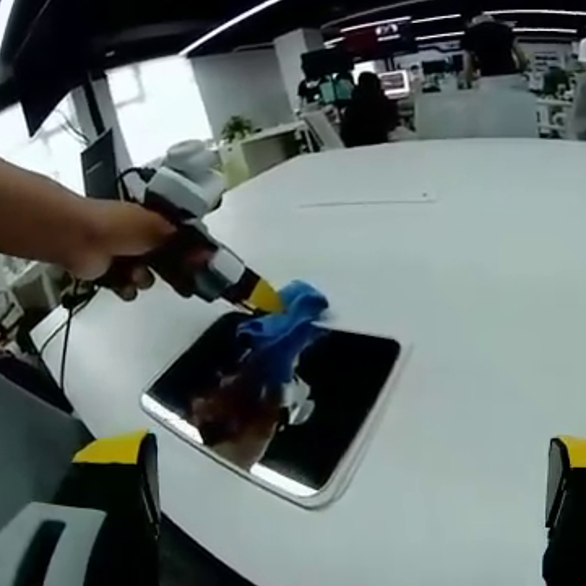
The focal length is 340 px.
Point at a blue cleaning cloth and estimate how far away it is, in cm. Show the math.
Pixel: (278, 338)
Opposite edges: (250, 365), (325, 298)
Apparent size = sqrt((325 - 250)^2 + (365 - 298)^2) = 101 px
Physical size ≈ 10.2 cm
Distance = focal length * physical size / apparent size = 340 * 10.2 / 101 = 34.3 cm
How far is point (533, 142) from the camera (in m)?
0.850
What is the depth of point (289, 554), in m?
0.159
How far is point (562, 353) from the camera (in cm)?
23.6
